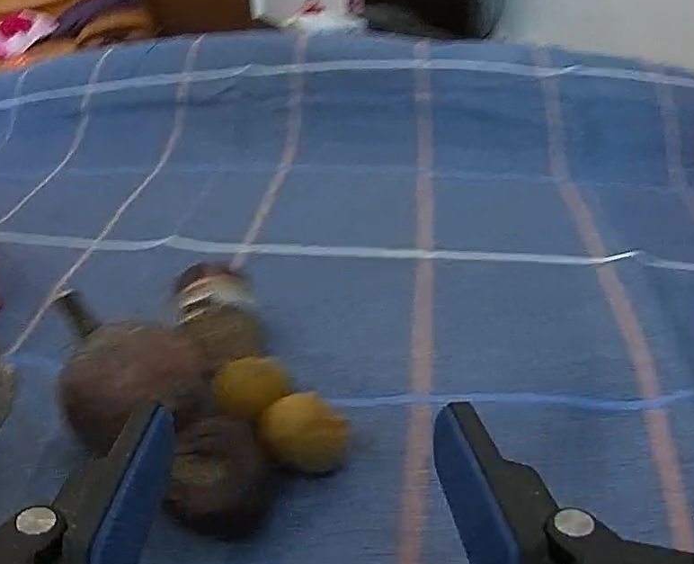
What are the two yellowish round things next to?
Dark, roundish fruit-like items
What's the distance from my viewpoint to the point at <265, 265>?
26.3 cm
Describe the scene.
A gripper's two dark jaws with blue inner pads reach over a blue checked cloth. On the left is a blurry cluster of dark roundish items, two small yellowish round ones and a brownish item with a pale band. Some colourful fabric and other items are partly visible beyond the cloth's far edge.
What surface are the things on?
They are on a blue cloth with a checked pattern of white, pinkish and lighter blue lines.
